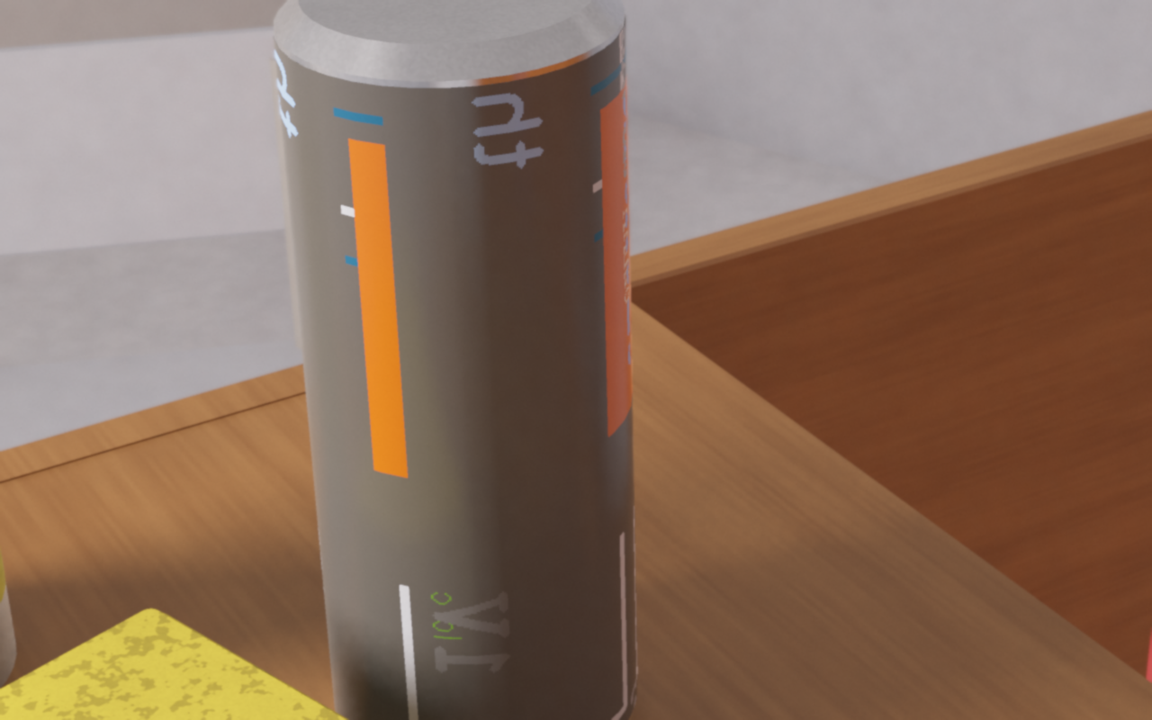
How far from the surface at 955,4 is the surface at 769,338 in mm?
Roughly 3598 mm
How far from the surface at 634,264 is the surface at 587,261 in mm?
Roughly 217 mm
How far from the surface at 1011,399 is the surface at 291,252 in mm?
Roughly 2192 mm
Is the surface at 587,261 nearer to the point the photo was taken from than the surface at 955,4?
Yes
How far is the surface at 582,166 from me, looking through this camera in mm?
Roughly 361 mm
